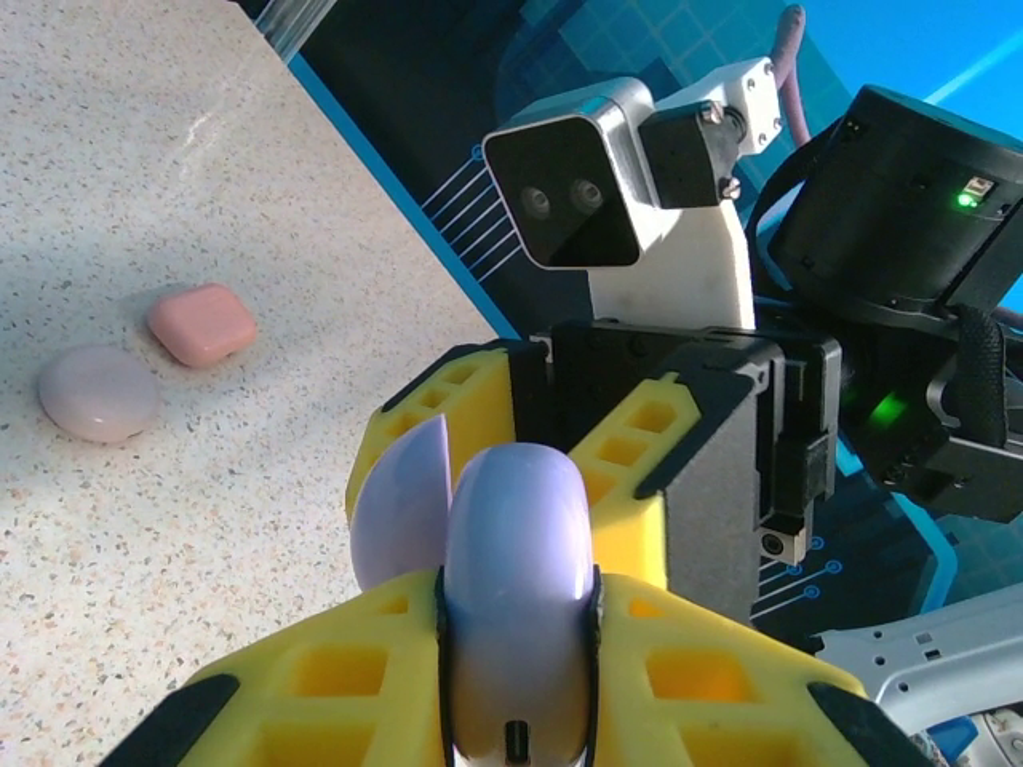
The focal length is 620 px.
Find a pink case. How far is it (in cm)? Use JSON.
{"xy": [203, 323], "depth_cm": 34.9}
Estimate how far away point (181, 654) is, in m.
0.266
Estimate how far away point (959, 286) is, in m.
0.191
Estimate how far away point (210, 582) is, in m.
0.292
